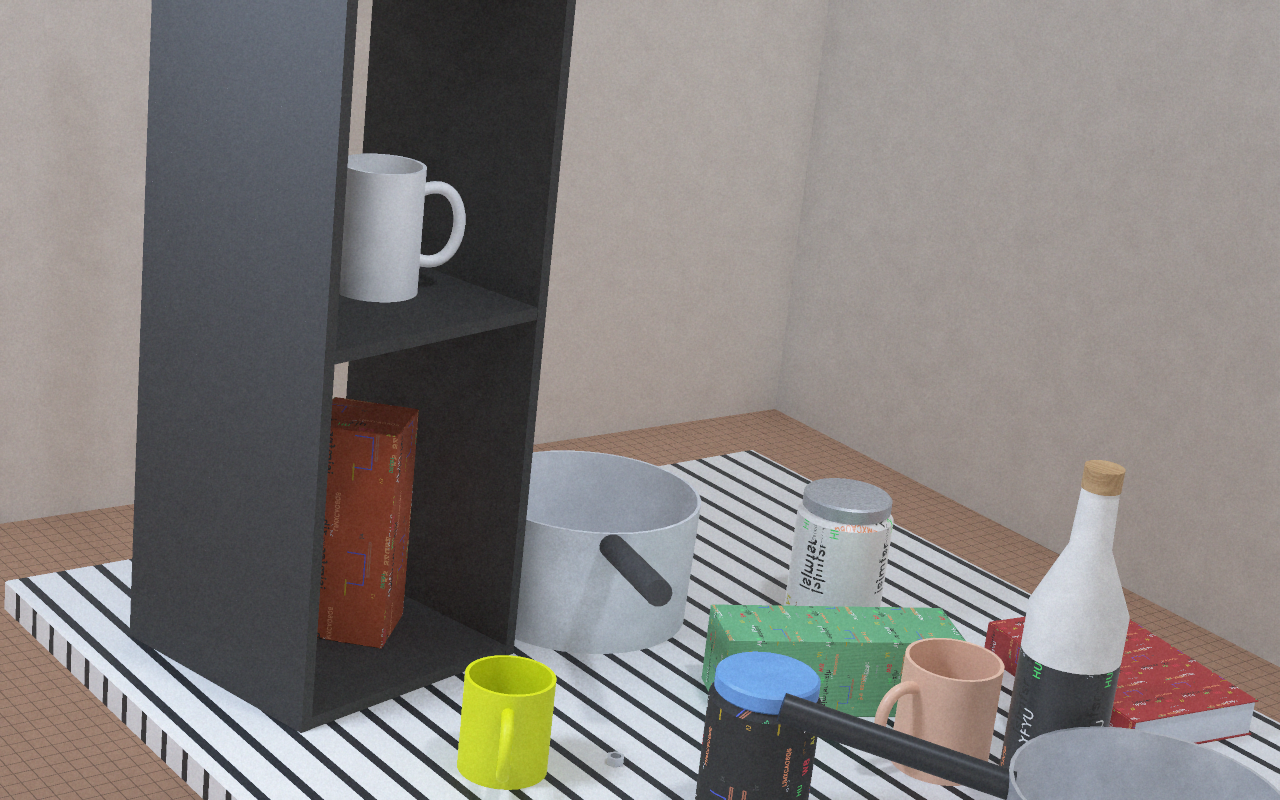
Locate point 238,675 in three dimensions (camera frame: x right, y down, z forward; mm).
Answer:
(-324, 222, 1811)

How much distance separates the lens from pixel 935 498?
5077 mm

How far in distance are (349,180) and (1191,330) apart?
118.25 inches

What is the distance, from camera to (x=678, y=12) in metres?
4.978

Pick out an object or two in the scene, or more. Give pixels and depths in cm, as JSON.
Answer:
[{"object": "mug", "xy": [390, 227], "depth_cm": 178.7}]

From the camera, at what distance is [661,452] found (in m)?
5.173

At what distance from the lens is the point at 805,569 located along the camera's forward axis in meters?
2.033

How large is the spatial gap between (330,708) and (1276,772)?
0.789m

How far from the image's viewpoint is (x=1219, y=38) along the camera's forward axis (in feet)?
14.239

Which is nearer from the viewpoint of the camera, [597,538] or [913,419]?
[597,538]

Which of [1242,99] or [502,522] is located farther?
[1242,99]

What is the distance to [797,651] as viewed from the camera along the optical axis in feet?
6.127

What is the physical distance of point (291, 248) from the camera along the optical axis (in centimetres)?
167.2

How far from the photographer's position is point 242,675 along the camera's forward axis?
5.930ft

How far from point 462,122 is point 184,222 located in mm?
251

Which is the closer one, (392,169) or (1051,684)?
(1051,684)

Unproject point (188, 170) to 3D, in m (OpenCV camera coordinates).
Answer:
(-0.349, -0.177, 1.736)
